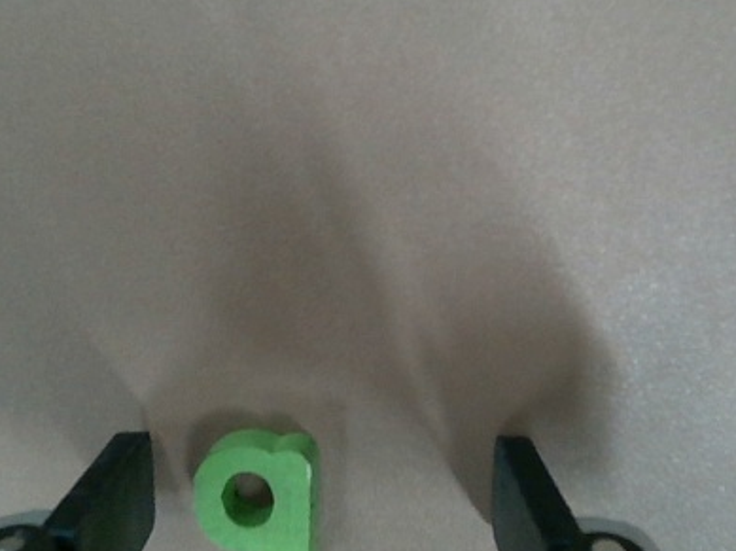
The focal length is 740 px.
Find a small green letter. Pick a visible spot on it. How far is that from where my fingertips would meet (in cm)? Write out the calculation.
Where the fingertips would meet: pixel (321, 492), depth ≈ 16.4 cm
Small green letter: pixel (250, 527), depth ≈ 14.5 cm
Forward = object depth − fingertip depth = 14.5 − 16.4 = -1.9 cm
Right of the fingertips ≈ -1.3 cm
Down from the fingertips ≈ 0.0 cm
Distance = √(forward² + right² + down²) = √((-1.9)² + (-1.3)² + 0.0²) = 2.3 cm
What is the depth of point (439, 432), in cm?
14.7
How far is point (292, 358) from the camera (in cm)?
14.7
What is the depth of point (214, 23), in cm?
13.7
